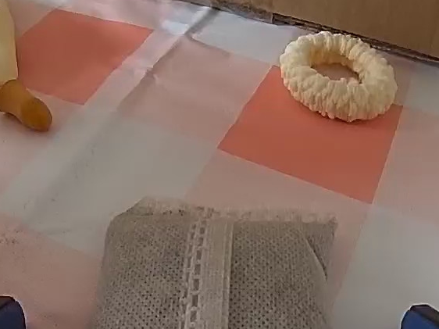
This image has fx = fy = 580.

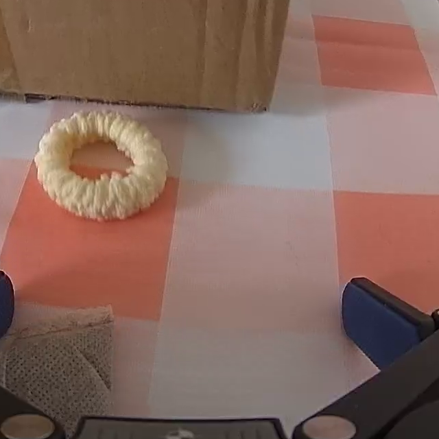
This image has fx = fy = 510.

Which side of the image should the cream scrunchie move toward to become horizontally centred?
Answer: right
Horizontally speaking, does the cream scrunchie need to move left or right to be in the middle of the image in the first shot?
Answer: left
